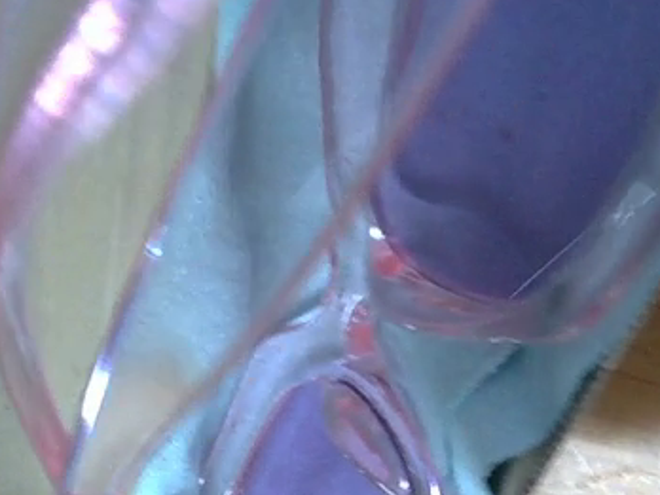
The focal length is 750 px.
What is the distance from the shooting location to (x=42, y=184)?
5.59 inches

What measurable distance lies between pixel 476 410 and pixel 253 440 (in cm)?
3.7

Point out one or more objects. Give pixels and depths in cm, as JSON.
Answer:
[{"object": "sunglasses", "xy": [539, 71], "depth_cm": 8.6}]

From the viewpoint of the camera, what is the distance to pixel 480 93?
9.0 centimetres

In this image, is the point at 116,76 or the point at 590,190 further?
the point at 116,76

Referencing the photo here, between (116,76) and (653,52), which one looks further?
(116,76)

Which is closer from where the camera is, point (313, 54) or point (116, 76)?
point (313, 54)

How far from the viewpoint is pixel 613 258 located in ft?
0.291

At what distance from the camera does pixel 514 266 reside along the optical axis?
93 millimetres

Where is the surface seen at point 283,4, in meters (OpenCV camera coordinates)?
(-0.006, -0.031, 0.099)

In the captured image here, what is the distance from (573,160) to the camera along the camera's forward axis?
87 mm

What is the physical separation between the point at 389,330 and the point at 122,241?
5.9cm

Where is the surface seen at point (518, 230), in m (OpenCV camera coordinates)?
(0.024, -0.002, 0.092)

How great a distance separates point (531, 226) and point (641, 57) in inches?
0.90

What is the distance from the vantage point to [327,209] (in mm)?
102

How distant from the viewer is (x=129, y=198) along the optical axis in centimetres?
13.0

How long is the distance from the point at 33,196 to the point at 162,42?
0.151 ft

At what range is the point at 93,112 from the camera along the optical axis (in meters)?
0.131
